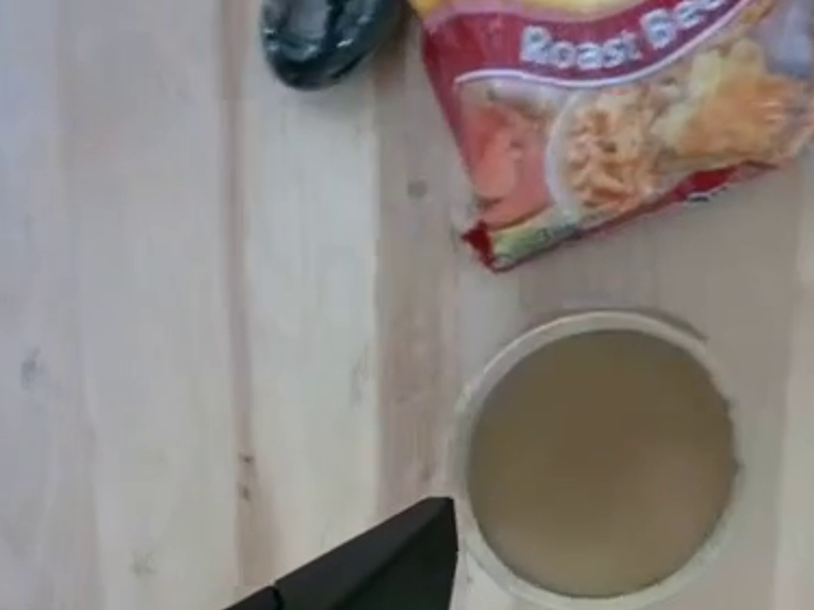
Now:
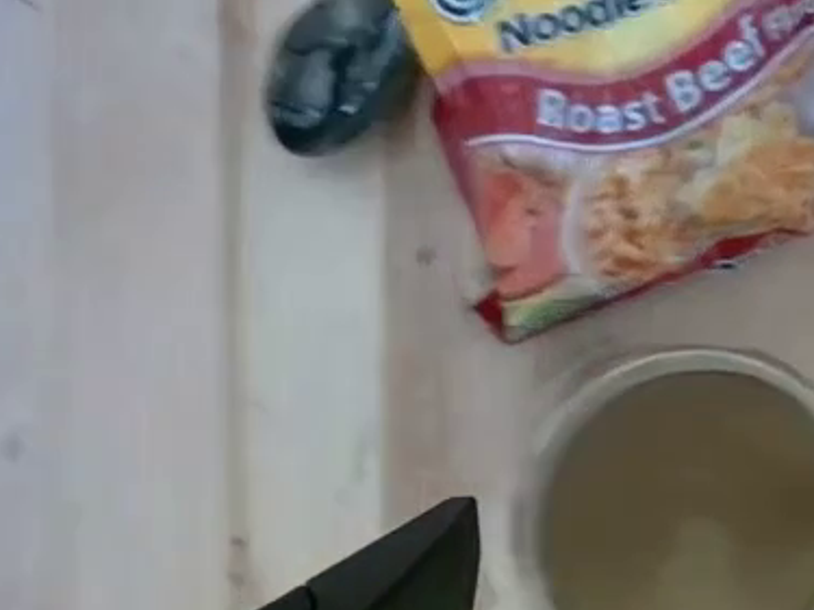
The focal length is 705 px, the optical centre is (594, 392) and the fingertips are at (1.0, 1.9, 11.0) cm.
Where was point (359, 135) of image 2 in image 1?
[352, 70]
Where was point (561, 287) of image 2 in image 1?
[543, 217]
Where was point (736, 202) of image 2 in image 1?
[708, 137]
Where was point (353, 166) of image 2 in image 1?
[348, 100]
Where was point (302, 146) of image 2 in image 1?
[299, 80]
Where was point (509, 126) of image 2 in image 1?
[494, 62]
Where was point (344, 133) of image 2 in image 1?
[338, 67]
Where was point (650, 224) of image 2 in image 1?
[627, 157]
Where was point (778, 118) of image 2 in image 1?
[746, 56]
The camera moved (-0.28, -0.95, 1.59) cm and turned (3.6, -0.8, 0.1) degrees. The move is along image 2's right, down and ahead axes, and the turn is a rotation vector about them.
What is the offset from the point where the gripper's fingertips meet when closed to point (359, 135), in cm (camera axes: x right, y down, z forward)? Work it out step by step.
Same point in image 1: (352, 70)
Lens distortion: small, but there's too little parallax to triangulate reliably
Depth by eye: about 19.3 cm
Right of the camera = (x - centre x) * depth / focal length = (359 - 594) * 19.3 / 705 = -6.4 cm
Down from the camera = (y - centre y) * depth / focal length = (135 - 392) * 19.3 / 705 = -7.0 cm
From the fingertips = (right, down, depth) - fingertips = (-6.4, -7.0, 19.3) - (1.0, 1.9, 11.0) = (-7.4, -8.9, 8.3) cm
Between the fingers? no
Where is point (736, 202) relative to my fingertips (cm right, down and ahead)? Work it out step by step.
Same point in image 1: (708, 137)
Lens distortion: small
Without the rotation = (708, 137) rotated by (-3.6, 0.8, -0.1) degrees = (715, 185)
Parallax in x = 715 - 736 = -21 px
Pixels from centre = 715 - 594 = 121 px
Depth = (focal length * move right - pixels from centre * move ahead) / parallax = (705 * (-0.28) - 121 * 1.59) / (-21) = (-197.4 - 192.39) / (-21) = -389.79 / (-21) = 18.6 cm
Right of the camera = (x - centre x) * depth / focal length = (736 - 594) * 18.6 / 705 = 3.7 cm
Down from the camera = (y - centre y) * depth / focal length = (202 - 392) * 18.6 / 705 = -5.0 cm
From the fingertips = (right, down, depth) - fingertips = (3.7, -5.0, 18.6) - (1.0, 1.9, 11.0) = (2.7, -6.9, 7.6) cm
Between the fingers? no
